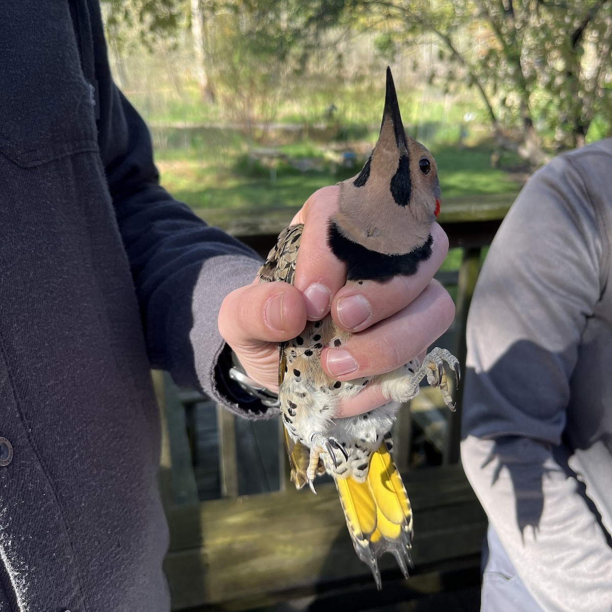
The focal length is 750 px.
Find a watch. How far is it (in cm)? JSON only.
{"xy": [252, 384], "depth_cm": 46.7}
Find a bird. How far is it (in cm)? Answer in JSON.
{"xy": [310, 394], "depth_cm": 41.5}
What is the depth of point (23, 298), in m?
0.37
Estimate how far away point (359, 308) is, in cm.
36.8
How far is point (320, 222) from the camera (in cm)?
39.1
